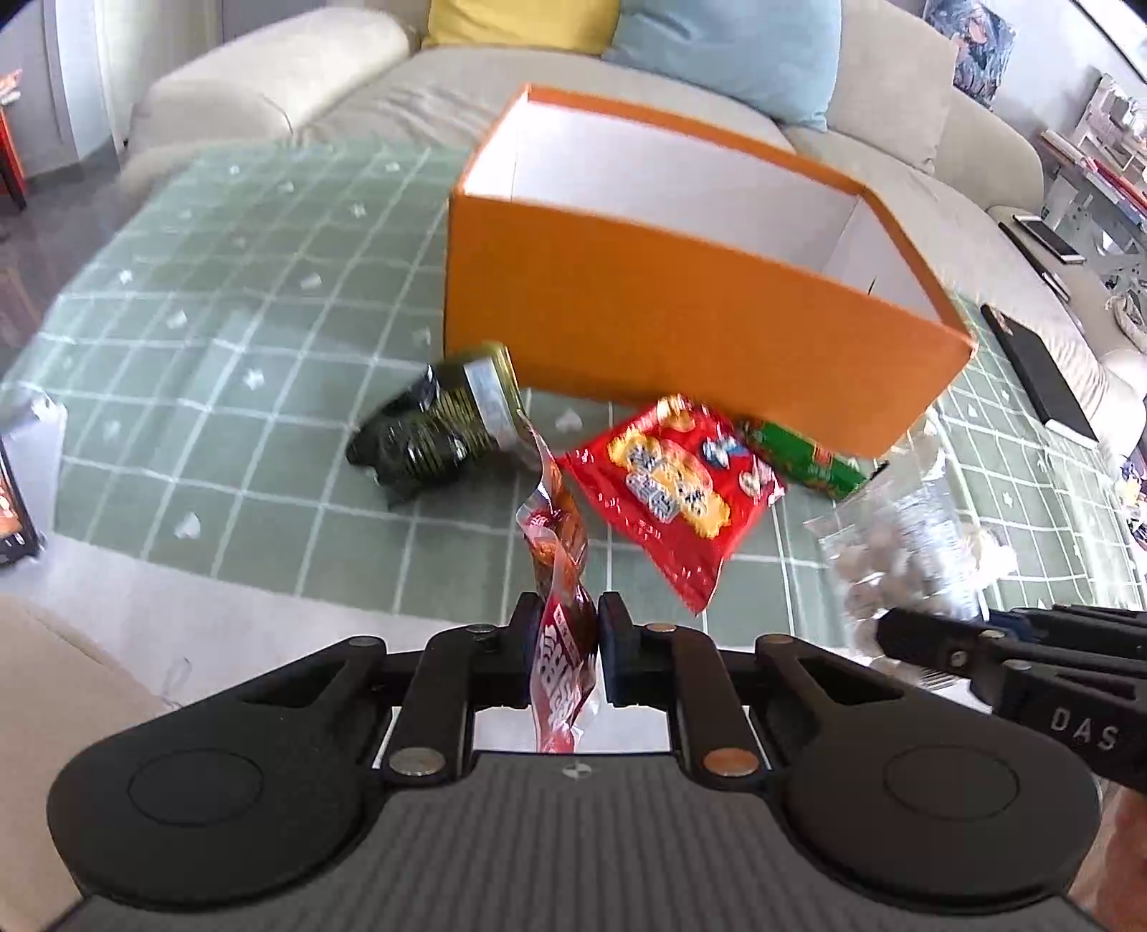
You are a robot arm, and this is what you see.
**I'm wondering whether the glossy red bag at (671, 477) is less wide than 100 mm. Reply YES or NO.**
YES

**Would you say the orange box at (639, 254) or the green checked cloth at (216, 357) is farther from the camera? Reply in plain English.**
The green checked cloth is more distant.

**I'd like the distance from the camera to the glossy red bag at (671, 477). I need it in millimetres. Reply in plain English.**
Close to 246 mm.

